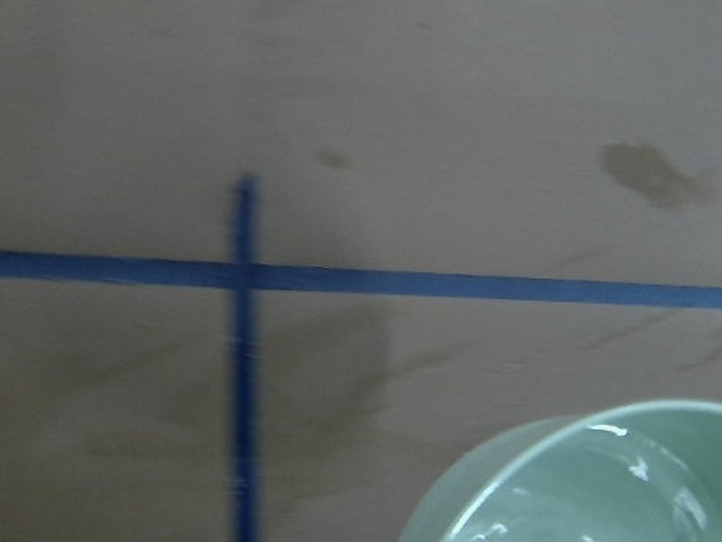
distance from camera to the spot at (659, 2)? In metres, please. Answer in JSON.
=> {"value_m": 0.330}
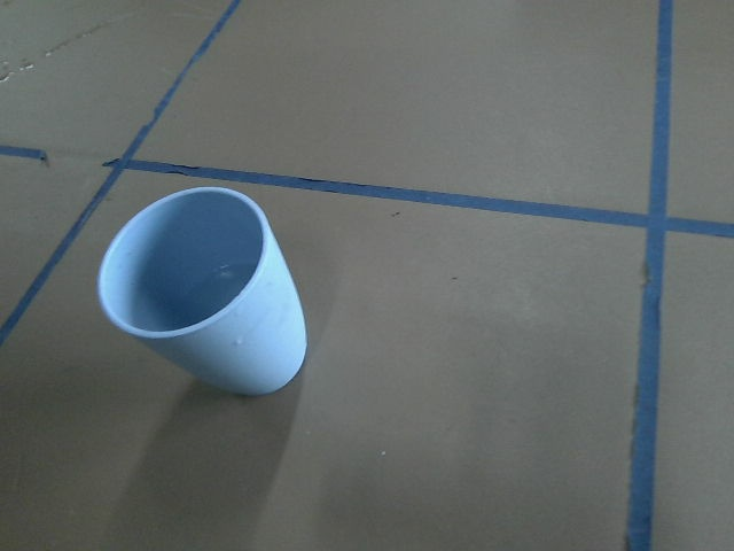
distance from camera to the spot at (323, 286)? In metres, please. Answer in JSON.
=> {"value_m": 0.339}
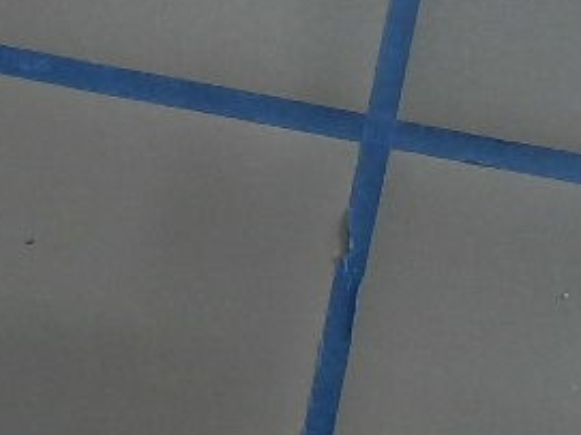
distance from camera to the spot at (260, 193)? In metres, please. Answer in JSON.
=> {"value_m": 0.342}
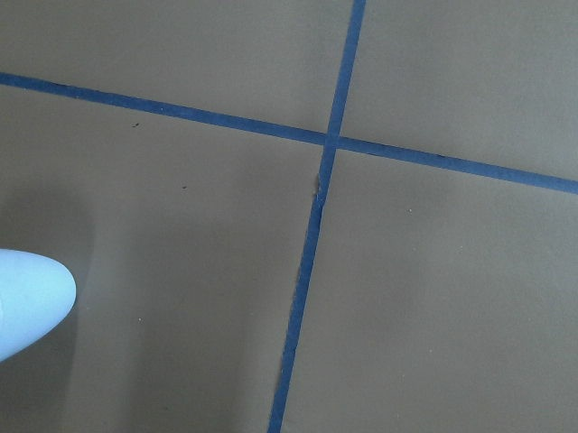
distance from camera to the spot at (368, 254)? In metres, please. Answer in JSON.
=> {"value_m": 0.336}
